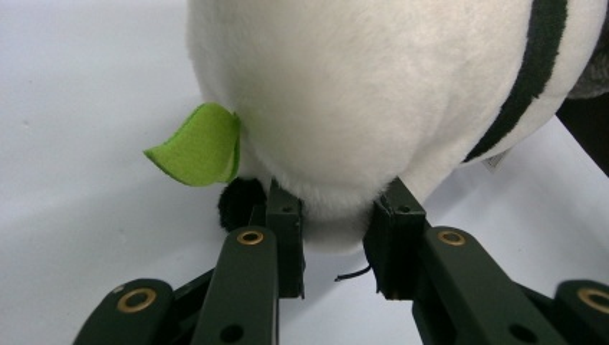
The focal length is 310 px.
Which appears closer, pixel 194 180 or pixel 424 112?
pixel 194 180

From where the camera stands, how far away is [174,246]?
5.16 inches

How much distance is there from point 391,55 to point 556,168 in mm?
386

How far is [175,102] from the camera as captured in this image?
0.531ft

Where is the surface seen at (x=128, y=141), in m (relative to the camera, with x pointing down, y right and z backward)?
(-0.014, -0.080, -0.141)

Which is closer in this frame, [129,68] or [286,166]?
[286,166]

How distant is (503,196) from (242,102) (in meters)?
0.28

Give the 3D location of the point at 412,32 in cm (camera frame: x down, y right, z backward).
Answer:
(-3.9, 3.0, -8.6)

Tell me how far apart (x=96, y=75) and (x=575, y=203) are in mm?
449

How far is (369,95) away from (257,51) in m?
0.03

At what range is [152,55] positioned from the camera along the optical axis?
0.17m

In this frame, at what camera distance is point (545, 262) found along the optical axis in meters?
0.26

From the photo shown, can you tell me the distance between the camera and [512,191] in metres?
0.29

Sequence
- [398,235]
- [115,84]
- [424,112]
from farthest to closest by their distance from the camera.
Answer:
[115,84], [424,112], [398,235]

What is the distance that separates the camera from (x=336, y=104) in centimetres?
8.9

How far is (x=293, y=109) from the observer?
0.09m

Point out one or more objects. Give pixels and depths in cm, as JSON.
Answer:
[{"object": "panda", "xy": [359, 108], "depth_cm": 9.0}, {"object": "green leaf", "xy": [197, 145], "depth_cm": 7.5}]

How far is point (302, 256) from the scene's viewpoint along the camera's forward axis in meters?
0.08
